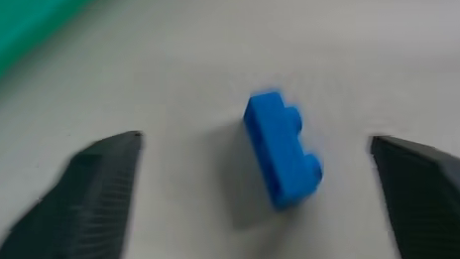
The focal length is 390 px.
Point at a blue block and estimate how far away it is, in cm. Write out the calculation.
Pixel: (282, 148)
Edge pixels: (264, 92), (302, 199)
Size in pixels = √((302 - 264)² + (199 - 92)²) = 114 px
Physical size ≈ 3.4 cm
Distance = focal length · physical size / size in pixels = 390 · 3.4 / 114 = 11.6 cm
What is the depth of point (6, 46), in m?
0.114
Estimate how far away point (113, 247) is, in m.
0.076
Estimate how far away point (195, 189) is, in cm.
11.7
